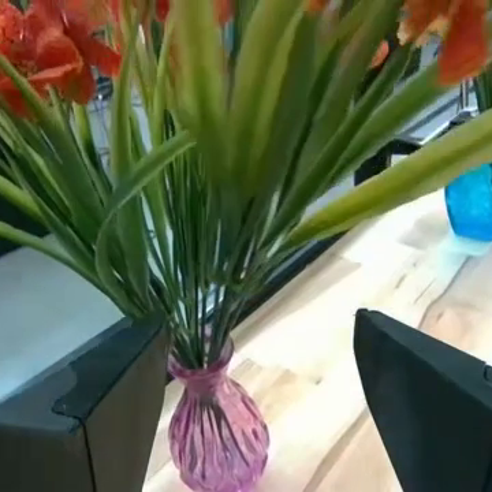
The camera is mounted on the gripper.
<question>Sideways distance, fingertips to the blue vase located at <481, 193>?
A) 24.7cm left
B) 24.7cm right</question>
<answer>B)</answer>
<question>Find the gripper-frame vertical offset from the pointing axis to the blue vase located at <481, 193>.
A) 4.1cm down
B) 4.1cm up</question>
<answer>A)</answer>
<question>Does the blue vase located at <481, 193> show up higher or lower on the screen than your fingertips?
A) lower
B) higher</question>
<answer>B)</answer>
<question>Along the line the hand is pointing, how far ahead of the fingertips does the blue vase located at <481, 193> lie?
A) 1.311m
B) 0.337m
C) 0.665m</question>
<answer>B)</answer>
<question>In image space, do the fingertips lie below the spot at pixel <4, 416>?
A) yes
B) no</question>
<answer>B)</answer>
